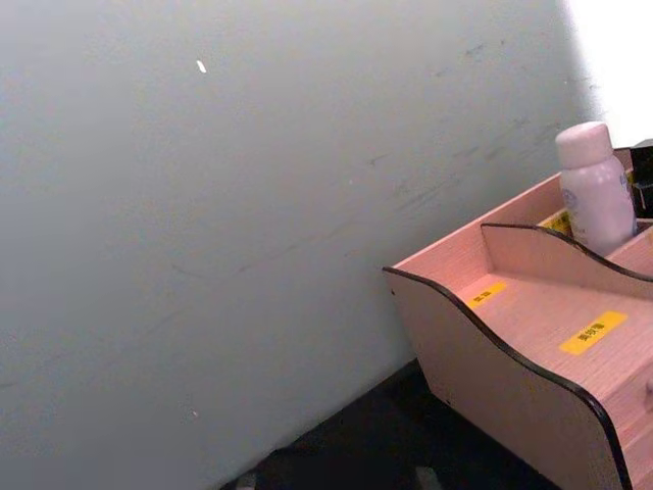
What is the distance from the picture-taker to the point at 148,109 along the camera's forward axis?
389 mm

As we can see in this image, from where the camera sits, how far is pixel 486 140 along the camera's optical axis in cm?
53.0

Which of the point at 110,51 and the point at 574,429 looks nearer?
the point at 574,429

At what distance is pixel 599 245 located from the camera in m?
0.41

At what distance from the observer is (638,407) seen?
0.30 metres

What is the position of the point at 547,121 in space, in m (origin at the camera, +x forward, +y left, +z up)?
(0.563, -0.309, 0.165)

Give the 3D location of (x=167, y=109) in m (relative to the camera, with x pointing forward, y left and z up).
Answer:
(0.395, 0.159, 0.128)

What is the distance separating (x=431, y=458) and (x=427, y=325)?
0.14 meters

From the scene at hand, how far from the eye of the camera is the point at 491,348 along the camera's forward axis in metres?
0.32

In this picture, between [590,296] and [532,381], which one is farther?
[590,296]

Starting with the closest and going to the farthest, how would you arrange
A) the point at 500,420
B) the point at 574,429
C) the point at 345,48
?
1. the point at 574,429
2. the point at 500,420
3. the point at 345,48

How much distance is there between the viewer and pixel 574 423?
0.28 metres

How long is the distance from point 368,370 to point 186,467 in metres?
0.24

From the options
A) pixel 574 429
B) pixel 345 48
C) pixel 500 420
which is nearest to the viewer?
pixel 574 429

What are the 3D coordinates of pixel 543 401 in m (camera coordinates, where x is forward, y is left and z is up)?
(0.293, -0.158, -0.120)

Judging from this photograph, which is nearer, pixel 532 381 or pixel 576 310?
pixel 532 381

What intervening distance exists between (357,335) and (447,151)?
259 millimetres

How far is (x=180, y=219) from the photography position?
413 millimetres

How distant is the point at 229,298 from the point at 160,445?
7.07 inches

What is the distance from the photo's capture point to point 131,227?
399mm

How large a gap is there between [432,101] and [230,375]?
40.5cm

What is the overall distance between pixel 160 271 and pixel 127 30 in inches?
9.19

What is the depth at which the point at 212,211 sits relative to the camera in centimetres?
42.3
